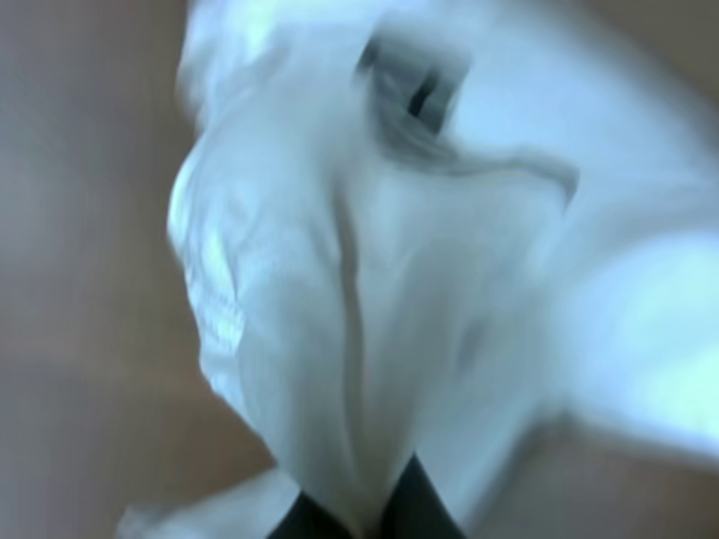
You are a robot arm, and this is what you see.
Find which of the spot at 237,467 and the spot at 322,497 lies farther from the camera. The spot at 237,467, by depth.
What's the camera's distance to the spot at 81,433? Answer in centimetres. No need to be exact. About 34 cm.
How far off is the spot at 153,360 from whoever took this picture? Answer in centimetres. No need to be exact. Roughly 36 cm from the viewpoint.
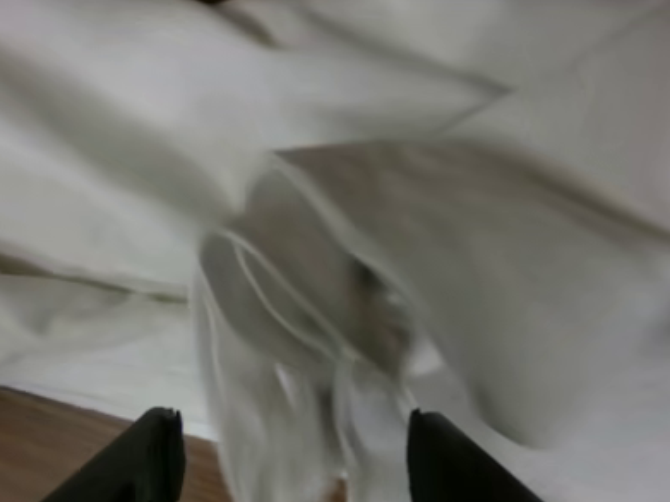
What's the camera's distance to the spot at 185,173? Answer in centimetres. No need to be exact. About 15 cm.
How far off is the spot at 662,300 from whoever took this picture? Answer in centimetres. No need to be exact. Roughly 14 cm from the viewpoint.
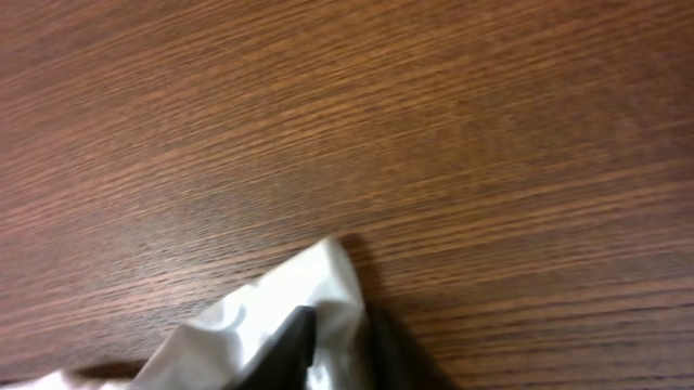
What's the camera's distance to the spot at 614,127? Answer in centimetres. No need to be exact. About 9 cm.
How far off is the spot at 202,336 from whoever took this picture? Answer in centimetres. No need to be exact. Roughly 11 cm from the viewpoint.
